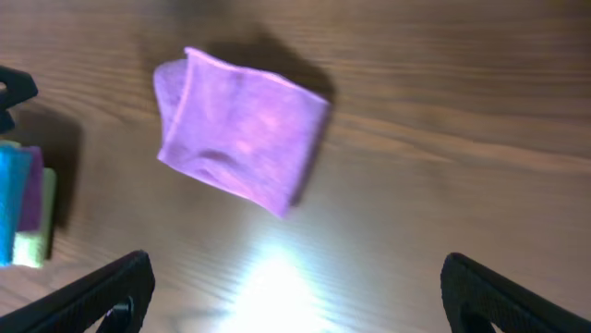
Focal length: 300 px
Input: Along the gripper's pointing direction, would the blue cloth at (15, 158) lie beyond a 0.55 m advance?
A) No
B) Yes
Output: A
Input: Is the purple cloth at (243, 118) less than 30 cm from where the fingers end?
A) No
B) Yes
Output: B
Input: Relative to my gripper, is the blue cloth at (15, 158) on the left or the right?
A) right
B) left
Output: B
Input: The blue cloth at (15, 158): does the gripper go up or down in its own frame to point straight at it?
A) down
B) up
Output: A
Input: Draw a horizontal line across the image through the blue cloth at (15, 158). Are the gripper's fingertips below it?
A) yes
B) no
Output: A
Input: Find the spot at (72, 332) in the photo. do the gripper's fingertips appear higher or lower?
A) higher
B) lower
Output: A
